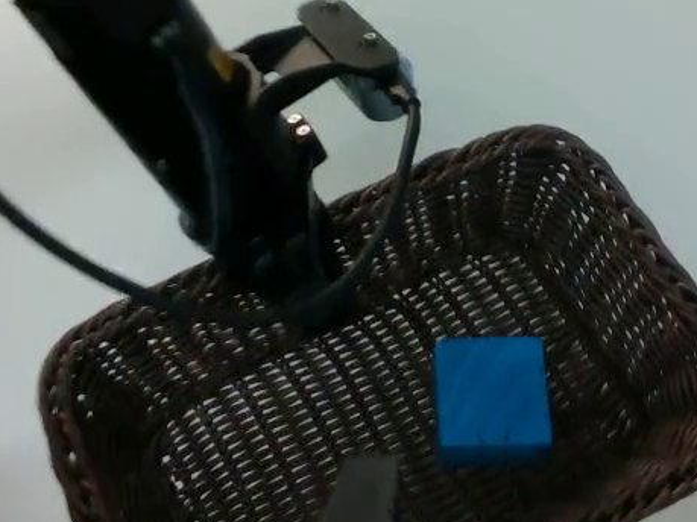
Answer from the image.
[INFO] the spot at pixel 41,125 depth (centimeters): 70.5
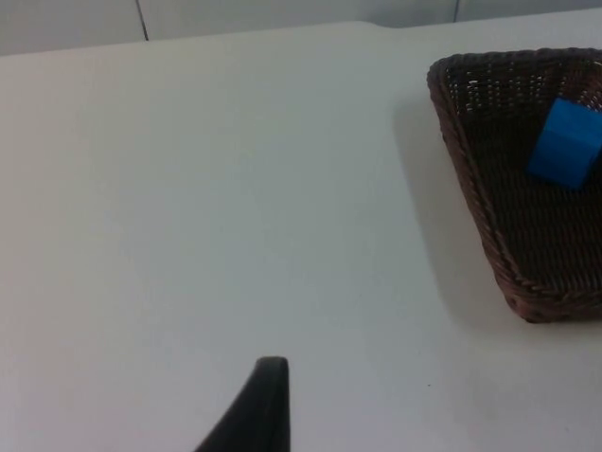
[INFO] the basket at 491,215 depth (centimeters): 43.7
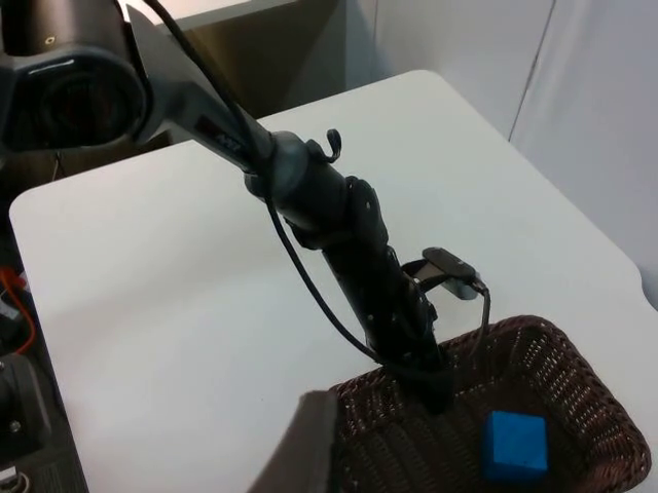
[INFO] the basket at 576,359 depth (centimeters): 65.6
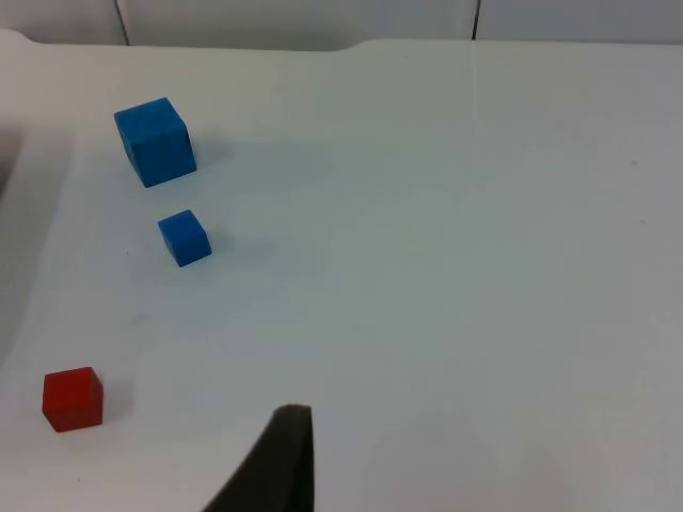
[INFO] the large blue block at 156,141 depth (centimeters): 54.9
